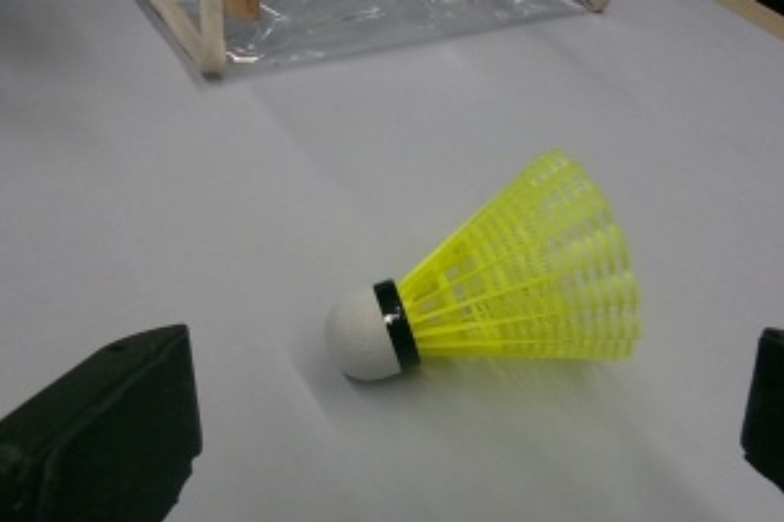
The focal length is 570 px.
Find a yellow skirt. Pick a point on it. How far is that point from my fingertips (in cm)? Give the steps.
Where the fingertips would meet: at (466, 344), depth ≈ 11.2 cm
Yellow skirt: at (536, 268), depth ≈ 14.2 cm
Forward = object depth - fingertip depth = 14.2 - 11.2 = 3.0 cm
Right of the fingertips ≈ 2.0 cm
Down from the fingertips ≈ -1.7 cm
Distance = sqrt(forward^2 + right^2 + down^2) = sqrt(3.0^2 + 2.0^2 + (-1.7)^2) = 4.0 cm
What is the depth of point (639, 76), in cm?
30.7
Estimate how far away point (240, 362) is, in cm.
16.8
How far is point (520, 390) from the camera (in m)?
0.175
